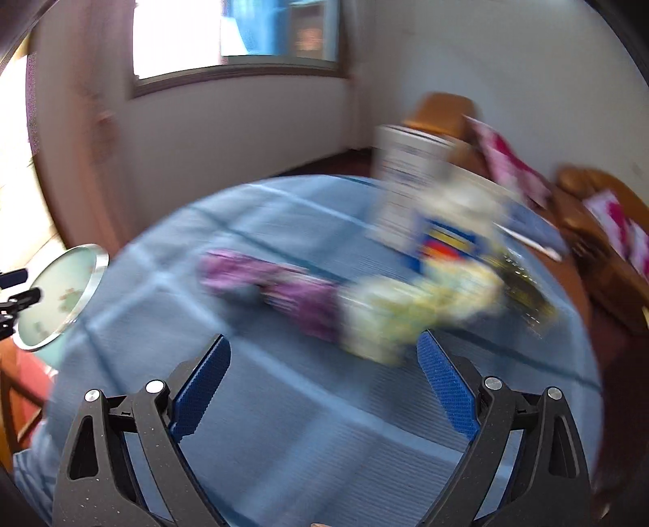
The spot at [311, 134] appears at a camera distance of one hundred eighty-eight centimetres.
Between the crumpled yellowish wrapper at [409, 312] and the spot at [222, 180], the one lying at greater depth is the spot at [222, 180].
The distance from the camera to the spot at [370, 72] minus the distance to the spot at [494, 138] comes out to one hundred centimetres.
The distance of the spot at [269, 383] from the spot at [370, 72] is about two hundred sixty-nine centimetres.
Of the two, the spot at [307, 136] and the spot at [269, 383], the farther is the spot at [307, 136].
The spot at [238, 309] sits twenty-one centimetres from the camera.
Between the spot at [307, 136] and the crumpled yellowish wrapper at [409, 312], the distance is two hundred one centimetres.
